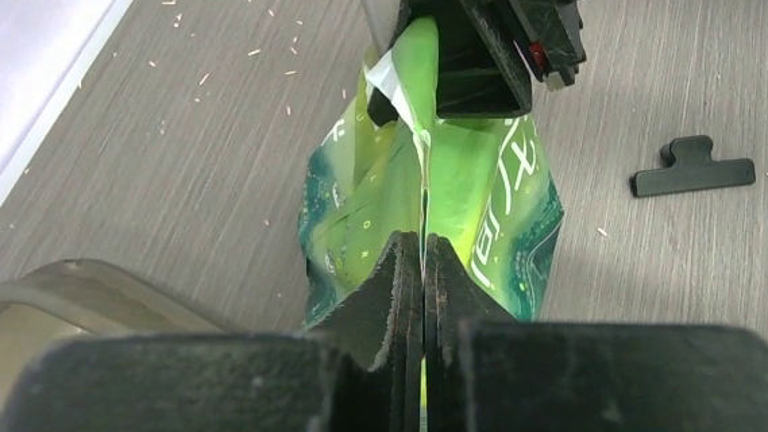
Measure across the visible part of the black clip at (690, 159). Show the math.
Actual span ≈ 4.2 cm
Edges: (688, 138), (694, 189)
Span in the image = √((694 - 688)² + (189 - 138)²) = 51 px
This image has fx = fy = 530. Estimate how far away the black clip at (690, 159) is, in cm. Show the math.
Distance = focal length · actual span / span in the image = 530 · 4.2 / 51 = 43.6 cm
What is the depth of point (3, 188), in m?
0.465
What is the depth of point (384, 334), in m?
0.078
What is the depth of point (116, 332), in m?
0.304
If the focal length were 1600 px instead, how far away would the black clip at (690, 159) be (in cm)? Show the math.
Distance = focal length · actual span / span in the image = 1600 · 4.2 / 51 = 131.8 cm
